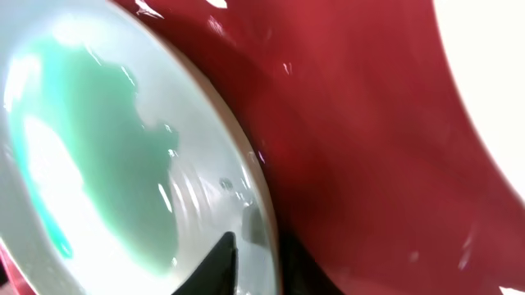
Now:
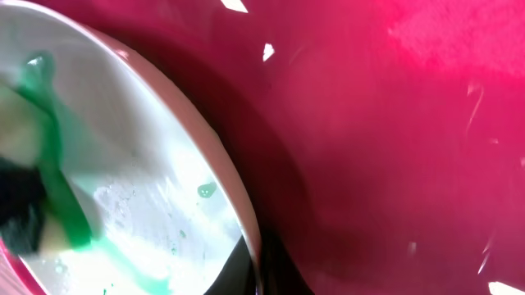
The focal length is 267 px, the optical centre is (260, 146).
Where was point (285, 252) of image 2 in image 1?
on the gripper
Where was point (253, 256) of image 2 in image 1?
on the gripper
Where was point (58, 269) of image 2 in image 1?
out of view
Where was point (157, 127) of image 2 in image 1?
[213, 130]
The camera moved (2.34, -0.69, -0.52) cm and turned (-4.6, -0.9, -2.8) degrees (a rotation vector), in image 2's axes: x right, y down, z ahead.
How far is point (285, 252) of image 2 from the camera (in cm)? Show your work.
Same point in image 1: it moves with the camera, so can't triangulate
Estimated depth ≈ 7.5 cm
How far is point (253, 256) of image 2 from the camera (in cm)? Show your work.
Same point in image 1: it moves with the camera, so can't triangulate
Estimated depth ≈ 7.8 cm
